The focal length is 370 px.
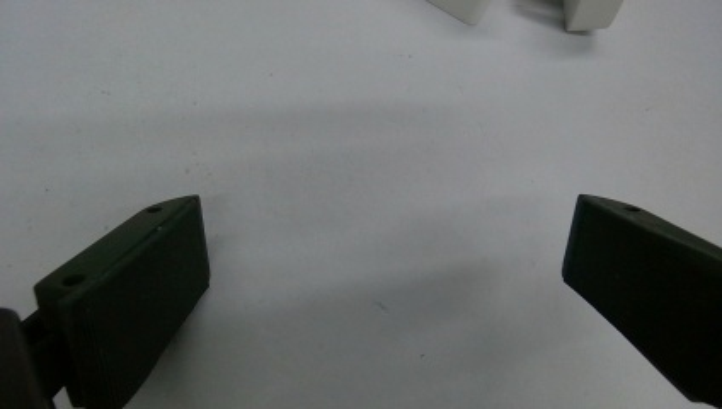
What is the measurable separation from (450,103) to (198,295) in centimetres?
10.2

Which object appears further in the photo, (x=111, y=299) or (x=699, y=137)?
(x=699, y=137)

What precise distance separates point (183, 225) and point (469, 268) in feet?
0.266

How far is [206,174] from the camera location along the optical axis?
0.346 feet

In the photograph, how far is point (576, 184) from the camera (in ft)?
0.438

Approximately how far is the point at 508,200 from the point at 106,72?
0.132 metres

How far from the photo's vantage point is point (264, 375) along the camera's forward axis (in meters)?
0.093

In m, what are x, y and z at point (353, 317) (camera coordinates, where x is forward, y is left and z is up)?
(0.102, 0.002, -0.031)

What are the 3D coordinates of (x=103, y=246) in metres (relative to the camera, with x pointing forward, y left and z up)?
(0.062, 0.044, -0.007)

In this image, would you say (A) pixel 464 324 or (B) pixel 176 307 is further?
(A) pixel 464 324

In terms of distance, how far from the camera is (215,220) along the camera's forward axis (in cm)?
10.2

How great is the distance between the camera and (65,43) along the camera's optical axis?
109mm

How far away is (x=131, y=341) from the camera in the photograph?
6.1cm

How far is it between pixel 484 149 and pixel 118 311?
11.5cm

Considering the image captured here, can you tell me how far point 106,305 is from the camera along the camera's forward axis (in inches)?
2.19

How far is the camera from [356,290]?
0.104 metres

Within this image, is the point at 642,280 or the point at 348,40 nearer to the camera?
the point at 642,280

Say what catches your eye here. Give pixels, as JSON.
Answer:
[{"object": "power strip", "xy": [464, 7]}, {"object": "plug", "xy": [593, 12]}]
